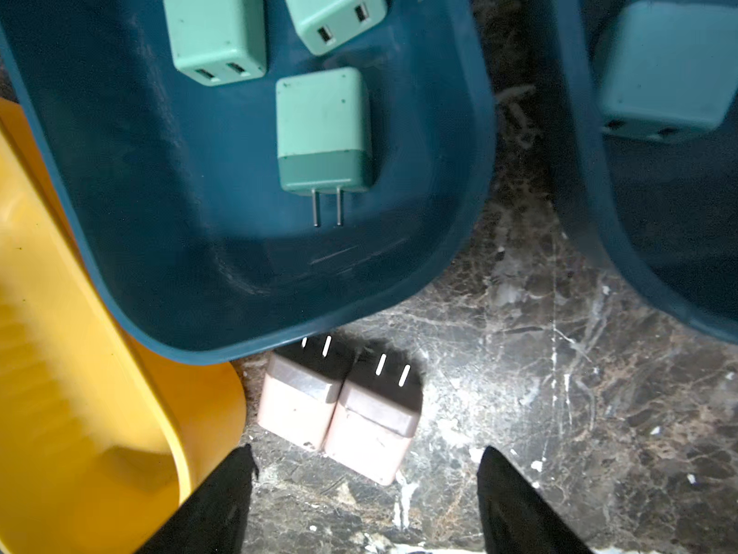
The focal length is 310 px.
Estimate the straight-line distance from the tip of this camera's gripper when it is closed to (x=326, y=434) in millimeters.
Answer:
80

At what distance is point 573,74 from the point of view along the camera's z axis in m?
0.08

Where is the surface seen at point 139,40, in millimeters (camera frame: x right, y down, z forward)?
(-132, -126, 176)

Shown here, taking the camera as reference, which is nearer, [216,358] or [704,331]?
[704,331]

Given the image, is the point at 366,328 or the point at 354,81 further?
the point at 366,328

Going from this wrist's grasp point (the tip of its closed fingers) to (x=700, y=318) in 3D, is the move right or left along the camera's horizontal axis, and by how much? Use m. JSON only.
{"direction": "right", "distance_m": 0.090}

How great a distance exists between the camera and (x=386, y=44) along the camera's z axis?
150mm

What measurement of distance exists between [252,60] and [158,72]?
7.2cm

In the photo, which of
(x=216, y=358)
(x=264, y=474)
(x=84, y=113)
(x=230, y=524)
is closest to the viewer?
(x=230, y=524)

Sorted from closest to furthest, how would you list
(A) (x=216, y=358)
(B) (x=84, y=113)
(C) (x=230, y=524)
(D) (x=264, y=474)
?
(C) (x=230, y=524) < (A) (x=216, y=358) < (B) (x=84, y=113) < (D) (x=264, y=474)

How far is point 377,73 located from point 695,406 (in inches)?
8.26

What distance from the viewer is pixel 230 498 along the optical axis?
7.9cm

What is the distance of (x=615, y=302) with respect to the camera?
14.8cm

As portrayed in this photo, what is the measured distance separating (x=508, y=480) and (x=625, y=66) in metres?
0.13

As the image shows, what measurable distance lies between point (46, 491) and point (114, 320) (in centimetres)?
16.2

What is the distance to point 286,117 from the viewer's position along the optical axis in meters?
0.14

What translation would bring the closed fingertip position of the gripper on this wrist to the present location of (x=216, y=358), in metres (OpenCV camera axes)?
(-0.058, -0.022, 0.025)

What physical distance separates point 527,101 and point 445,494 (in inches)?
7.77

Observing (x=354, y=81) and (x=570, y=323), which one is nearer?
(x=354, y=81)

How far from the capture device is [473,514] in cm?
17.8

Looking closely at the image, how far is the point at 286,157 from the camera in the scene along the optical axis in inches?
5.60

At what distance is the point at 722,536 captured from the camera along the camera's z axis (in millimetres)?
152

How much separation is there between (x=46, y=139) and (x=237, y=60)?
87 millimetres

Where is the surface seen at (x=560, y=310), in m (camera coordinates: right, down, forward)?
(0.093, 0.015, 0.154)

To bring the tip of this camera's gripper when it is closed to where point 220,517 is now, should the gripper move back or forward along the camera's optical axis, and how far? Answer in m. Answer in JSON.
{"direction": "back", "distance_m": 0.020}

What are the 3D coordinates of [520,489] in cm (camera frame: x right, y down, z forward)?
(3.5, 4.5, 7.1)

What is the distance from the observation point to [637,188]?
5.35 inches
